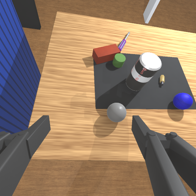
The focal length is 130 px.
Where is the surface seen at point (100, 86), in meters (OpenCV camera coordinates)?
(0.007, -0.040, 0.449)

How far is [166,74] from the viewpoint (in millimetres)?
520

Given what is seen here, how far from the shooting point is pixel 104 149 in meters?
0.363

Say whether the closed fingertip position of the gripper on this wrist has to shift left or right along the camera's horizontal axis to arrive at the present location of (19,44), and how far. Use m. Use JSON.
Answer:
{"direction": "left", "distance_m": 0.385}

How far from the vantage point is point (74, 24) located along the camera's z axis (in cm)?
56.7

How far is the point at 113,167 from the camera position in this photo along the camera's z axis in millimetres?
955

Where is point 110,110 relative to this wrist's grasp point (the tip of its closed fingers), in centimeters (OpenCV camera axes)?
(4.2, 0.8, 23.2)

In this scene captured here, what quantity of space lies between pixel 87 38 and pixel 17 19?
0.370 meters

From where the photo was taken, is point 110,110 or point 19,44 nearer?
point 110,110

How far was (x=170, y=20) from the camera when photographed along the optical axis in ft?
6.292

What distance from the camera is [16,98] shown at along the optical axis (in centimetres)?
67.6

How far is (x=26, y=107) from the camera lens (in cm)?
81.1

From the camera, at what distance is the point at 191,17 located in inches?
80.08

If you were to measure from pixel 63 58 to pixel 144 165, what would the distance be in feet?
3.149

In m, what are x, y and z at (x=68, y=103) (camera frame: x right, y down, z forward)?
(-0.090, 0.016, 0.405)

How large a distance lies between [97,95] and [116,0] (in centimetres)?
208.8

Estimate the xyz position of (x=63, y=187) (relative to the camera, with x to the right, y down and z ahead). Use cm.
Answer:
(-22.6, 58.1, 85.9)

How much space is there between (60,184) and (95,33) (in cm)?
92.5

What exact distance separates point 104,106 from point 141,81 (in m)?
0.140

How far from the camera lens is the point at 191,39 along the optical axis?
0.650m

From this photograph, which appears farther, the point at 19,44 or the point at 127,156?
the point at 19,44

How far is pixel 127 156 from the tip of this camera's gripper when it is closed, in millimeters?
281

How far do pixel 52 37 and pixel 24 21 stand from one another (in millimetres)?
1154
